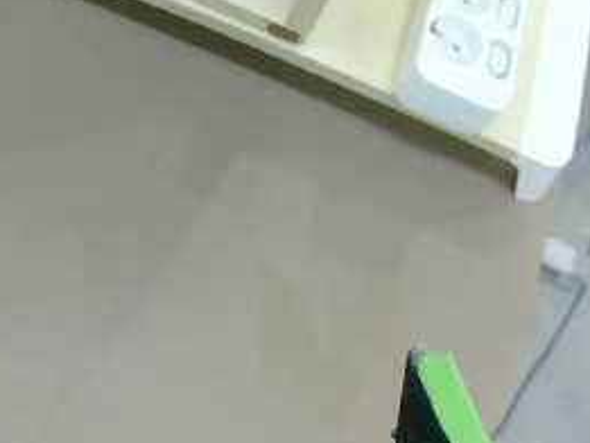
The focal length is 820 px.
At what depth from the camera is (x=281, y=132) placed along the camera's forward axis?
1.876 feet

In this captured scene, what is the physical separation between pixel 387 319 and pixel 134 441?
0.611 feet

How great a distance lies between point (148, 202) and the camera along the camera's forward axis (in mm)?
533

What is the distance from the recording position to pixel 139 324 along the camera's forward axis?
509 mm

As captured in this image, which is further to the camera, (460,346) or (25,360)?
(460,346)

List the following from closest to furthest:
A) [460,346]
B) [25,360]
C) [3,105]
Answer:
[25,360] < [3,105] < [460,346]

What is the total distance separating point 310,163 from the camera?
0.57 metres

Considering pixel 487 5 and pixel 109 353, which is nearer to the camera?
pixel 109 353

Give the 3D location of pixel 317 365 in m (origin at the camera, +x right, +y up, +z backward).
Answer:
(0.016, -0.094, -0.532)

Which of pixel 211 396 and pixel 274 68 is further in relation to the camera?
pixel 274 68

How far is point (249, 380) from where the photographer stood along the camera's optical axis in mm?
518

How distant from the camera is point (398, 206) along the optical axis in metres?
0.58

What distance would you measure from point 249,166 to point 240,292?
0.09 m

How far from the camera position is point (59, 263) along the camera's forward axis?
50.6cm

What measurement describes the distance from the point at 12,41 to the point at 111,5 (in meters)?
0.08

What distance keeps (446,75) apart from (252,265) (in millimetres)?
176

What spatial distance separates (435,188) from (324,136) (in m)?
0.09

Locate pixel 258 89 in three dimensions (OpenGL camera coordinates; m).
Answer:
(-0.025, 0.093, -0.576)

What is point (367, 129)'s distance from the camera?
1.937 feet

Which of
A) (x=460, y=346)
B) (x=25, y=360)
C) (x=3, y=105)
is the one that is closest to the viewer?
(x=25, y=360)

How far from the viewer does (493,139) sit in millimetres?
555

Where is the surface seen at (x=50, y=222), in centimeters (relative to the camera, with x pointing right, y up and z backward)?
(-15.6, -0.2, -51.2)

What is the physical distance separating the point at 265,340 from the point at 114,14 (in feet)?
0.83
